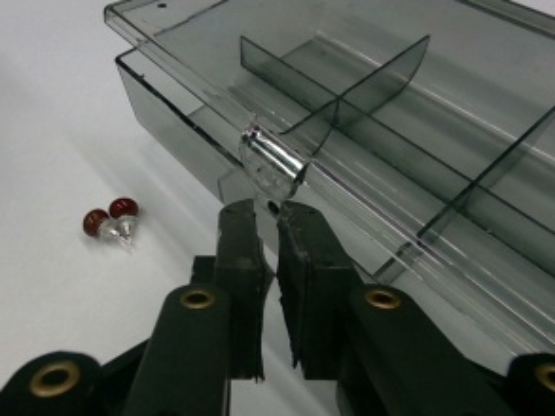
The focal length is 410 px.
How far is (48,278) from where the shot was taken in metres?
0.148

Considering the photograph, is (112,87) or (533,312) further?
(112,87)

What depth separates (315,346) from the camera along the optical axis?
0.257 ft

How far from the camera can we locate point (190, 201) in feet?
0.555

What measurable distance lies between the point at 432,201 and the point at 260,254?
0.110 metres

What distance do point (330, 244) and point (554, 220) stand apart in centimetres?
12.5

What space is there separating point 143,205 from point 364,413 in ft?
0.417

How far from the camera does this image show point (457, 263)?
0.155m

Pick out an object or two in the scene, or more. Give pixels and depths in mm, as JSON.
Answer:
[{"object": "box latch", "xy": [271, 159], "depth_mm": 103}]

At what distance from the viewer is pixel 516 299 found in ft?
0.485

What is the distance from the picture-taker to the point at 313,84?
0.175m

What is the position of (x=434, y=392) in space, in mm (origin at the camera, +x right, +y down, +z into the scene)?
(19, 23, 53)

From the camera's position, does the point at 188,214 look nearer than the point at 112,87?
Yes

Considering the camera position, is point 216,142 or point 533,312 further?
point 533,312

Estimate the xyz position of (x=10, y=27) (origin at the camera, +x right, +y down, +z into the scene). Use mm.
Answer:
(-170, -116, 245)

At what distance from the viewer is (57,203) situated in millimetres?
168

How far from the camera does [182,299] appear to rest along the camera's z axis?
0.068 metres

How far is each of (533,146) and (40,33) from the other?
27.3 centimetres
